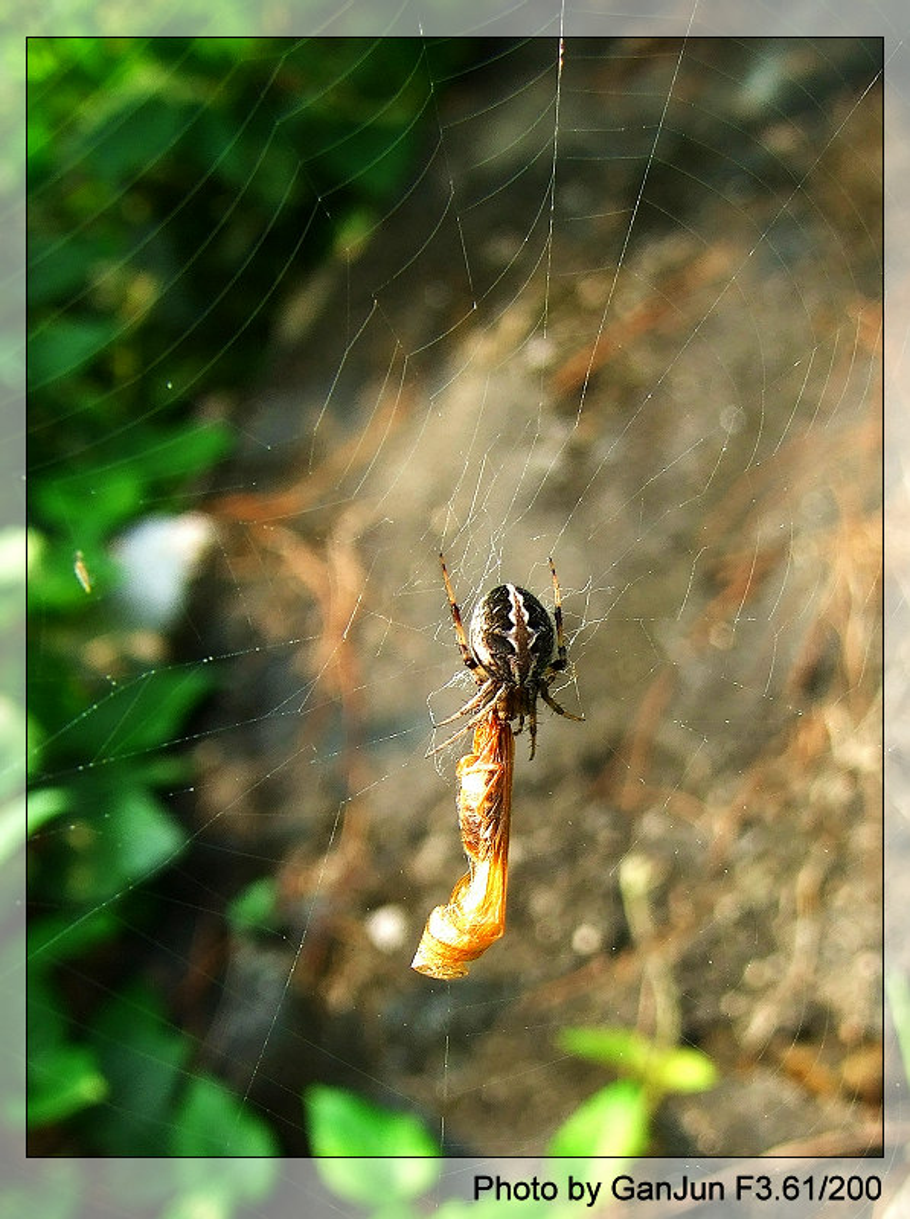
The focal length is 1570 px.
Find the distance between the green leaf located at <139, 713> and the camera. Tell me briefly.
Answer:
Looking through the camera, the green leaf located at <139, 713> is about 28.1 centimetres away.
